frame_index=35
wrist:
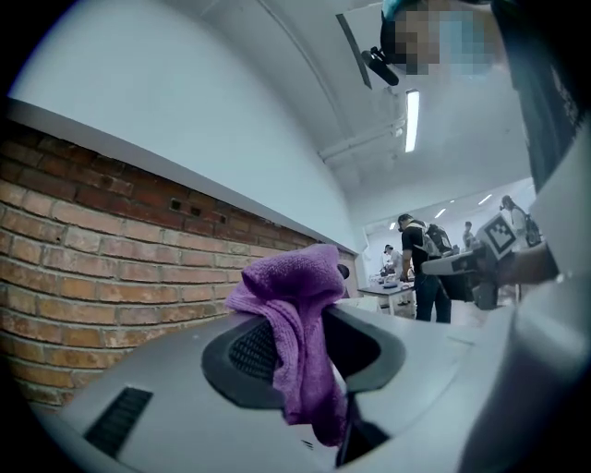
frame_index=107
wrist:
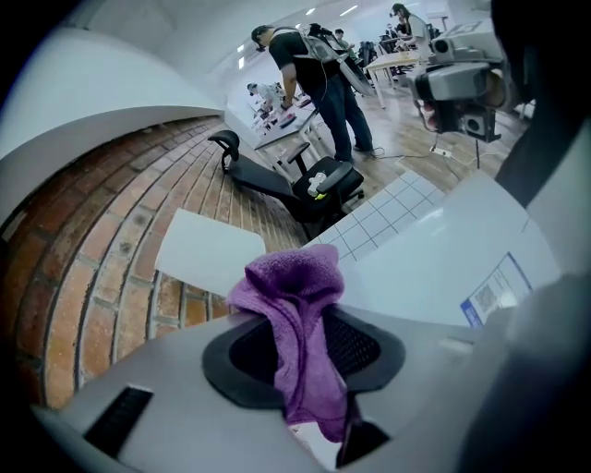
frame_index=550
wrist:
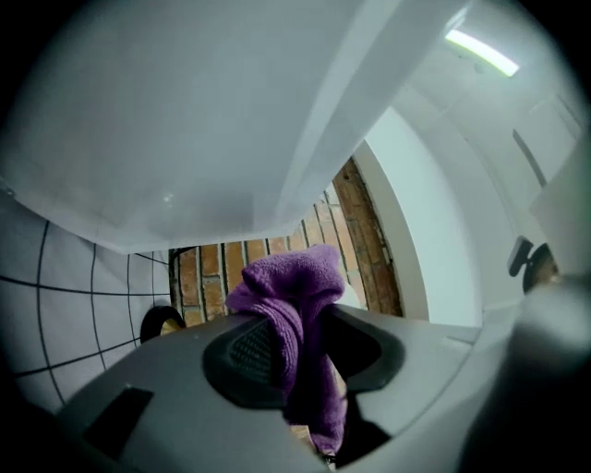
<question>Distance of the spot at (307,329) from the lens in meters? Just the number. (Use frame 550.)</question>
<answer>0.08</answer>
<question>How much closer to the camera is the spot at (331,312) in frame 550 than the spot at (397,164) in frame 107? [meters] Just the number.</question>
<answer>1.11</answer>
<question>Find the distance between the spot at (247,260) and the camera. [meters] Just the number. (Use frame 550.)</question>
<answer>0.33</answer>
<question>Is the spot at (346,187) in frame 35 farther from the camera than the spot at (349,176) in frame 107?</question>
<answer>Yes.</answer>
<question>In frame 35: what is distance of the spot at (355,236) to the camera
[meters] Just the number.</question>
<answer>2.98</answer>
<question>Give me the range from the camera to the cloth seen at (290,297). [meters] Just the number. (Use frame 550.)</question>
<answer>0.09</answer>
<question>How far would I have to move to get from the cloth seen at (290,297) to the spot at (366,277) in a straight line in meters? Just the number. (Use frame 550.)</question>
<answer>0.44</answer>
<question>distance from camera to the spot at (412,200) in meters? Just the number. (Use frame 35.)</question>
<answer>2.44</answer>
